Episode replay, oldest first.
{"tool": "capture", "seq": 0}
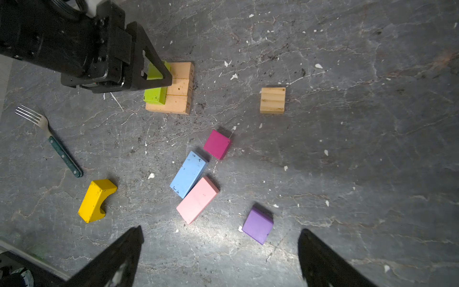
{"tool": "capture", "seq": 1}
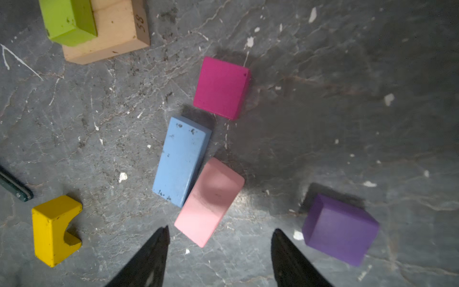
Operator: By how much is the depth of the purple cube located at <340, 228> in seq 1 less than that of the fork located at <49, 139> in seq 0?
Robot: 23.8 cm.
